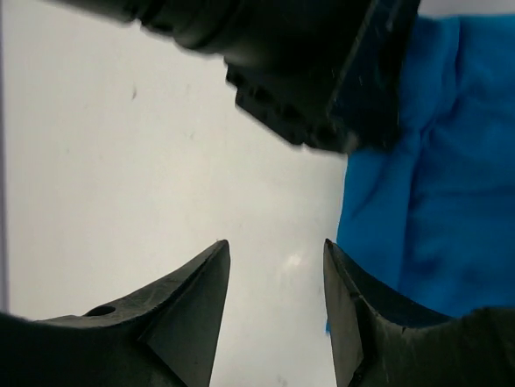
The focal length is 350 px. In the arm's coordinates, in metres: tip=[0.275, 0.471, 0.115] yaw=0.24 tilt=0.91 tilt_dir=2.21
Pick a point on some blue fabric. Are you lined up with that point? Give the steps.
Blue fabric: at (450, 218)
Where the gripper would land if lowered vertically: (340, 229)
Gap right in the picture: about 0.066 m
Gap up in the picture: about 0.009 m
Picture right, in the arm's axes = (cos(yaw), sin(yaw)) = (cos(0.24), sin(0.24)) = (0.971, 0.238)
Picture up, in the arm's axes = (-sin(yaw), cos(yaw)) = (-0.238, 0.971)
Move = gap right * picture right + gap up * picture up = 0.066 * (0.971, 0.238) + 0.009 * (-0.238, 0.971) = (0.062, 0.024) m
Target = tip + move = (0.275, 0.471) + (0.062, 0.024) = (0.337, 0.495) m
Length of the move = sqrt(0.062^2 + 0.024^2) = 0.066 m
Lined up (within 0.02 m)? 0.066 >= 0.02, so no
